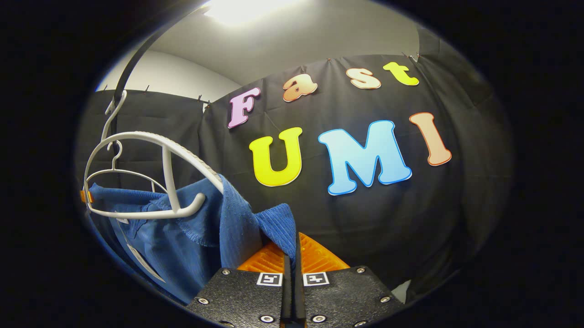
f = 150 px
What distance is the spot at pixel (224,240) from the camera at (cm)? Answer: 8.7
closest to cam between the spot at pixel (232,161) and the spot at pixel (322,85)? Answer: spot at pixel (322,85)
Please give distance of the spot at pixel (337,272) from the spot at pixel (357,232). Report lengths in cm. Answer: 52.2
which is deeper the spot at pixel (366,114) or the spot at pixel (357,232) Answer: spot at pixel (366,114)
